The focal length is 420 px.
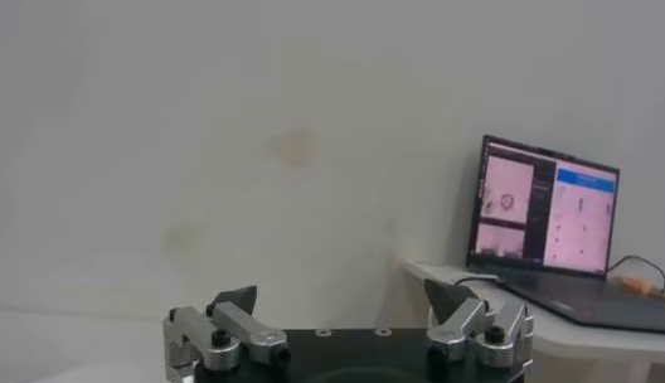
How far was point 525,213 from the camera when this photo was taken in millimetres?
822

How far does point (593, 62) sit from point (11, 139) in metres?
1.093

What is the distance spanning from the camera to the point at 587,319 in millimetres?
544

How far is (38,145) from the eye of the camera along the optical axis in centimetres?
59.2

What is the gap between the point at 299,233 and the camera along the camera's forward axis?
2.378 feet

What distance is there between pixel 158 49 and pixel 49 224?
30.7 centimetres

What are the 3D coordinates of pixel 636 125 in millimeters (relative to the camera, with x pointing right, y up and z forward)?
(696, 151, 956)

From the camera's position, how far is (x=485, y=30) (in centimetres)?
80.6

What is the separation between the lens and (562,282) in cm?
75.5

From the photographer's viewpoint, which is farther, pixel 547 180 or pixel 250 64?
pixel 547 180

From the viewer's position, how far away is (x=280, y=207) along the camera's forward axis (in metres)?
0.708

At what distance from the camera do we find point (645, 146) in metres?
0.972

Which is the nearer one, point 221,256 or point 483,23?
point 221,256

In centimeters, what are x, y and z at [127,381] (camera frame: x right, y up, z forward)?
(-23.0, -21.3, 45.6)

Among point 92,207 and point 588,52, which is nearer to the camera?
point 92,207

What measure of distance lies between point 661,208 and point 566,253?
14.46 inches

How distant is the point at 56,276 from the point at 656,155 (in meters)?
1.258

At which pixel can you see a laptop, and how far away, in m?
(545, 209), 0.838 m
